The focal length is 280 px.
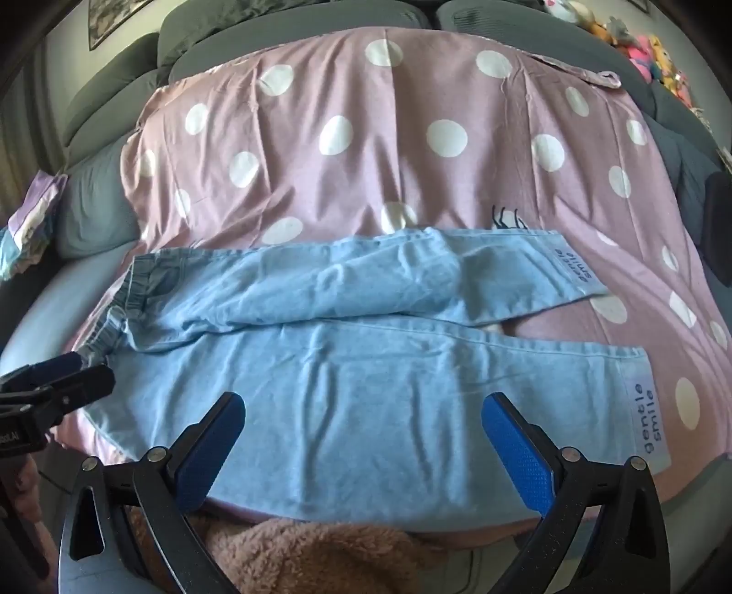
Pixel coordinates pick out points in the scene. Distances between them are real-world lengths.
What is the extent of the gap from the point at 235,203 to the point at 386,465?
0.500m

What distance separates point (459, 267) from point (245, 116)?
1.521 ft

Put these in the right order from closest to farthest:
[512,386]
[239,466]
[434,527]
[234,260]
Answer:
[434,527] < [239,466] < [512,386] < [234,260]

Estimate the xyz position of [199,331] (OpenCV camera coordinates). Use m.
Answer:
(-0.185, 0.021, 0.276)

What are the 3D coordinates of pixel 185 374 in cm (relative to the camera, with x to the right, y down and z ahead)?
(-18.4, 6.3, 24.3)

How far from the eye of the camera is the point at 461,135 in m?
0.371

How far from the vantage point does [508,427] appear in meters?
0.085

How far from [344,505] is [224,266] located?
0.343 metres

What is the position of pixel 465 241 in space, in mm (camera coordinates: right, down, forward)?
(135, -97, 353)

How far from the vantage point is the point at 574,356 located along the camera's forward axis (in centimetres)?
22.6

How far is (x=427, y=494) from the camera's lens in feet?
0.563

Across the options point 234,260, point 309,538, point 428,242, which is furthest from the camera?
point 234,260

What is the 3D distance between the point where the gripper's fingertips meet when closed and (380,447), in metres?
0.095

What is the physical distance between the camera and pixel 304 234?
0.420 m

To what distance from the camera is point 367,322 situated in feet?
0.898

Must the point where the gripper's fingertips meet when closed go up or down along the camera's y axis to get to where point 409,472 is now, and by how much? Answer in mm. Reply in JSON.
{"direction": "down", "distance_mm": 81}

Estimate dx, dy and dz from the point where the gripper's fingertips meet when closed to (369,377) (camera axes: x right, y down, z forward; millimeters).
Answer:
(3, 18, 107)

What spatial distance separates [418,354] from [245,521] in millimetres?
215

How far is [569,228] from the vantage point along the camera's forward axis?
1.217 ft

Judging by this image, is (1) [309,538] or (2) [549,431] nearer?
(1) [309,538]

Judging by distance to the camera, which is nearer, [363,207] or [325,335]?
[325,335]

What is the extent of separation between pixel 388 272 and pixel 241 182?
371mm

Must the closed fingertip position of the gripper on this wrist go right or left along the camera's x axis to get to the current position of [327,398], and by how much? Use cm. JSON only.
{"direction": "left", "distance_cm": 3.2}

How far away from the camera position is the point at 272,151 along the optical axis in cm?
42.8

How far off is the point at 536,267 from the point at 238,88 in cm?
59.4

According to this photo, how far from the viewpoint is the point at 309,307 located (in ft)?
0.869

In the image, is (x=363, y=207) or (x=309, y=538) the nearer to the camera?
(x=309, y=538)
